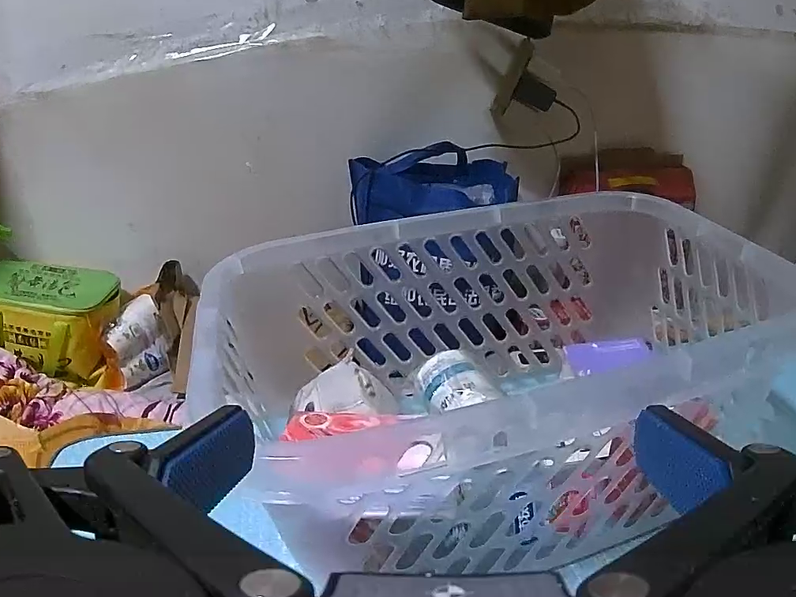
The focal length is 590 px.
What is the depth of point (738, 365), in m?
0.207
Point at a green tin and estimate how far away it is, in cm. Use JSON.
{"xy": [44, 301], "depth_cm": 83.3}
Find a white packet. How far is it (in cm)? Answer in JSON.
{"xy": [332, 392], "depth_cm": 28.6}
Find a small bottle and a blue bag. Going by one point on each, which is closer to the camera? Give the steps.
Small bottle: at (455, 380), depth ~ 32.4 cm
Blue bag: at (431, 182), depth ~ 96.4 cm
Comparison: 32.4 < 96.4
Answer: small bottle
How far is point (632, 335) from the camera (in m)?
0.392
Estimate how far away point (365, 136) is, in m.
0.960
